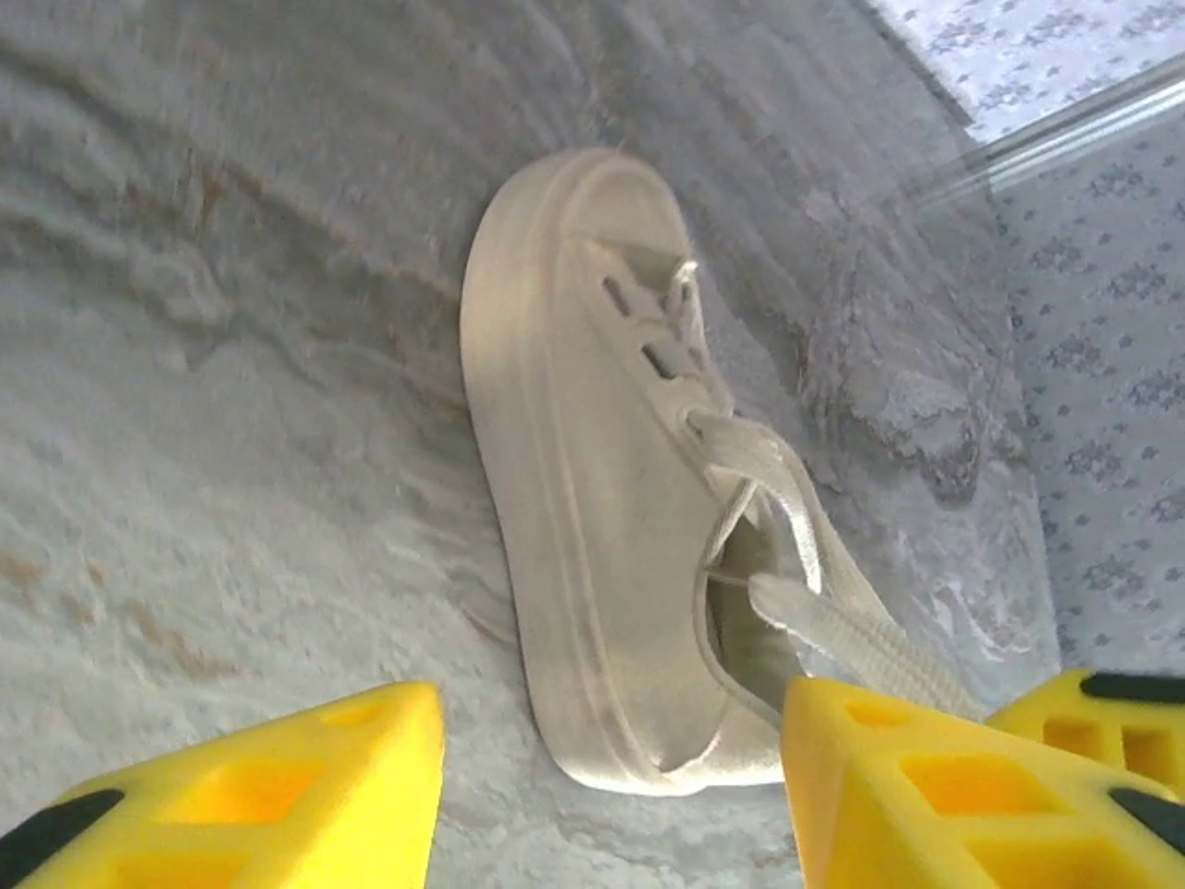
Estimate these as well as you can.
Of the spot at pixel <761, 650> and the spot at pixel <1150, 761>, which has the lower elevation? The spot at pixel <761, 650>
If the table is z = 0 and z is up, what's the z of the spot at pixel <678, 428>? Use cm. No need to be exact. 7 centimetres
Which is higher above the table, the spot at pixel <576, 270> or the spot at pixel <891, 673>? The spot at pixel <891, 673>
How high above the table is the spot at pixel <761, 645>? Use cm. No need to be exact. 7 centimetres
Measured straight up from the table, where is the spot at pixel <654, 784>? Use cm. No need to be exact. 4 centimetres
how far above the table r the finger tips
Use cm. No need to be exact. 15 centimetres
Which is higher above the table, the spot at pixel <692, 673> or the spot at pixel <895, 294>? The spot at pixel <692, 673>
